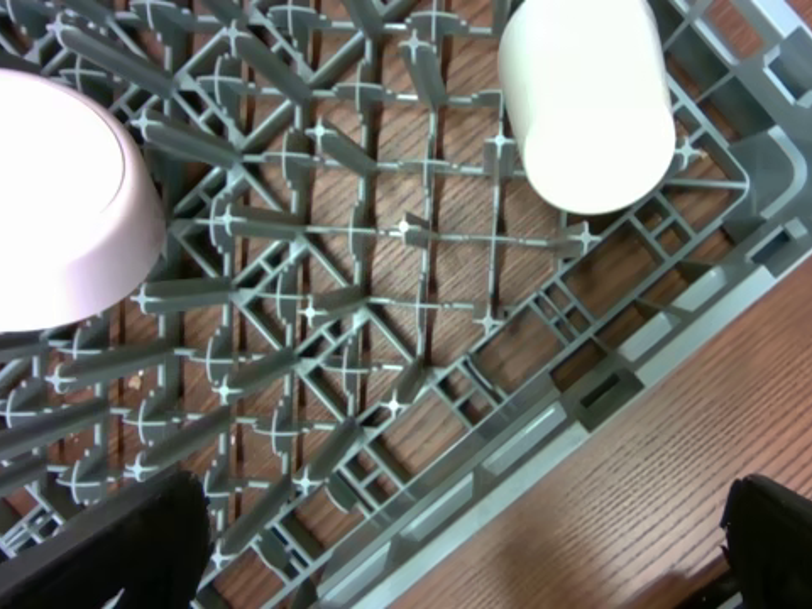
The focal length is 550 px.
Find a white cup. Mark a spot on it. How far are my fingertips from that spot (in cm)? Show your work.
Where the fingertips would meet: at (465, 504), depth: about 9.5 cm
White cup: at (582, 76), depth: about 20.1 cm
Forward = object depth - fingertip depth = 20.1 - 9.5 = 10.6 cm
Right of the fingertips: about 4.3 cm
Down from the fingertips: about -11.8 cm
Total distance = sqrt(forward^2 + right^2 + down^2) = sqrt(10.6^2 + 4.3^2 + (-11.8)^2) = 16.4 cm
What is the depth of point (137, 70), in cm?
27.1
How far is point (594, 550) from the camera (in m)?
0.332
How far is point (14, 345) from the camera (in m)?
0.297
